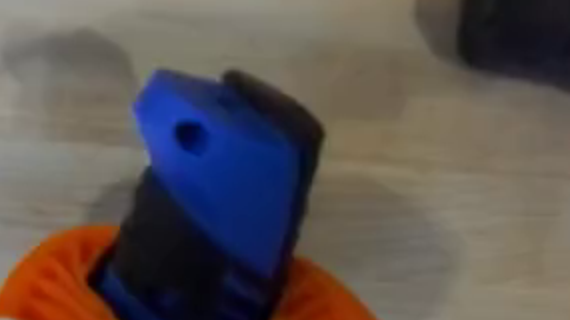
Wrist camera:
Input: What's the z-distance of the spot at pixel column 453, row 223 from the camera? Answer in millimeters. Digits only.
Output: 312
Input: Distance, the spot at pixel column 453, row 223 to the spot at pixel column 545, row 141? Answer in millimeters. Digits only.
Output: 52
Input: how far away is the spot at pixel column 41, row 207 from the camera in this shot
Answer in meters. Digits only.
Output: 0.260
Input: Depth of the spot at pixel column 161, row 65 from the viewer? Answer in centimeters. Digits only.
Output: 27.2
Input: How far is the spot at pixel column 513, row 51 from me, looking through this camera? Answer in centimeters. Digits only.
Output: 26.6
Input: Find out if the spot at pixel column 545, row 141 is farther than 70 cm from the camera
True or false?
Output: False
